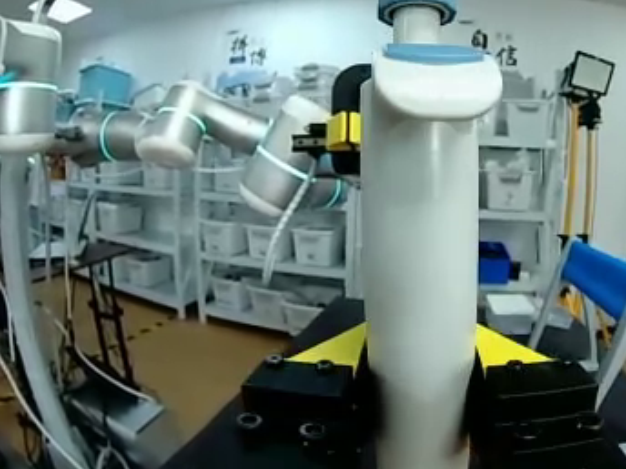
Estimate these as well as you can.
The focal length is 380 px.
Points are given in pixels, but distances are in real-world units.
Query: Straight-line distance, pixel x=599, y=133 to pixel x=253, y=326? Tell me briefly.
Result: About 2.91 m apart.
Query: Guess how far pixel x=253, y=326 is from the lens. Answer in a sentence.
Result: It's roughly 2.79 m from the lens.
Query: Where along the depth axis is pixel x=297, y=126, counting from the camera? Answer in a sentence.
Result: I'd say 0.53 m.
Query: In terms of distance to the camera, which is greater: pixel x=221, y=204 or pixel x=545, y=271? Answer in a sentence.
Result: That's pixel x=221, y=204.
Query: Depth to pixel x=142, y=51, please. Tell me briefly.
Result: Close to 3.46 m.
Query: Camera-to-pixel x=599, y=133 range? Tell me briefly.
Result: 2.10 m.
Query: What distance is pixel x=486, y=206 from the camera at? Tell me briefly.
Result: 1.98 m or so.
